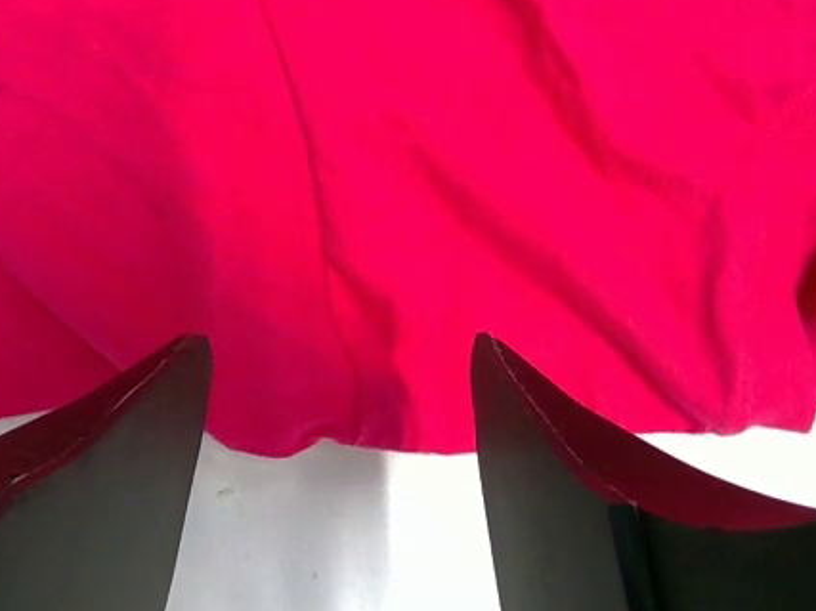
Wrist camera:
Along the line the hand is pointing, how far ahead of the fingertips does the cloth seen at (x=601, y=88) lie? Measure in mm. A rough figure will do.
=> 85 millimetres.
Is the gripper currently to the right of the cloth seen at (x=601, y=88), so that it must move left? (yes/no)
=> No.
